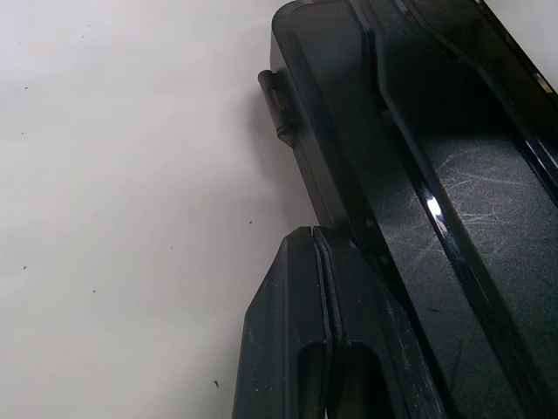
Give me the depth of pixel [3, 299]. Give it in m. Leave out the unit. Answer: 0.095
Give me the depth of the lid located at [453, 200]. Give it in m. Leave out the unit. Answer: 0.084
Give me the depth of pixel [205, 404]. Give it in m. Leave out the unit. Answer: 0.084
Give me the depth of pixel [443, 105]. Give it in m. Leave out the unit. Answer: 0.098
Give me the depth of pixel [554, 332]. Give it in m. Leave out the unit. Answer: 0.071
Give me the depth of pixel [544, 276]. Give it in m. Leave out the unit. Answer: 0.077
